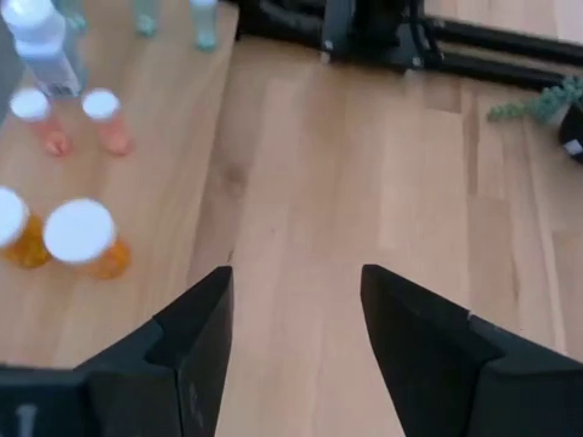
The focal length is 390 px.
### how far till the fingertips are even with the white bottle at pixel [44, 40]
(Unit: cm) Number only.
25

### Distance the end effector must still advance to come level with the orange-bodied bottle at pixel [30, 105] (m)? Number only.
0.22

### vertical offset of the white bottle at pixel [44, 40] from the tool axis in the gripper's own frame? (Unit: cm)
up: 8

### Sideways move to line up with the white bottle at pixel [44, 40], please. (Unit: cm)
left: 19

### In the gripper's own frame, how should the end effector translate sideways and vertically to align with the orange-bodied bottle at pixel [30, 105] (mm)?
left: 197 / up: 28

